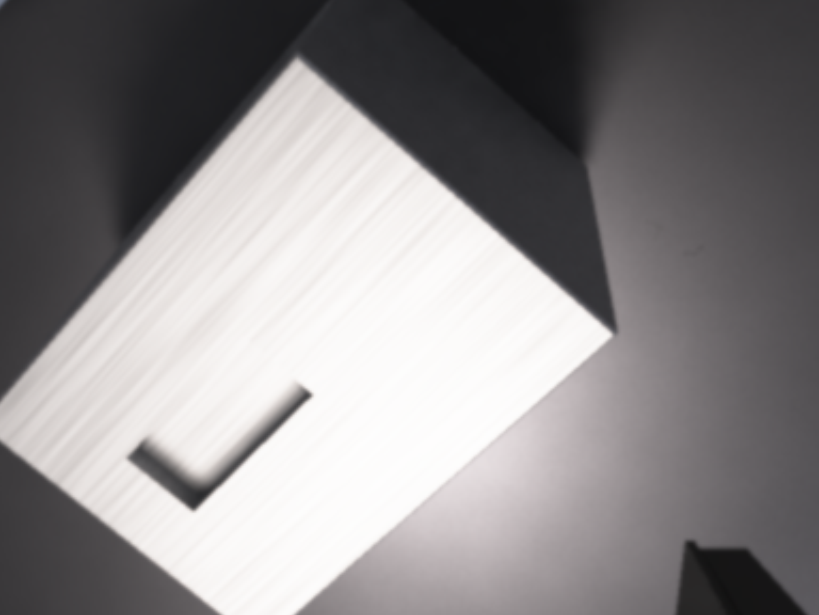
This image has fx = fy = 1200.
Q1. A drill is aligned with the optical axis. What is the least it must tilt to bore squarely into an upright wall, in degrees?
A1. 65

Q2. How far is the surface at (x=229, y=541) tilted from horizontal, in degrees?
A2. 0

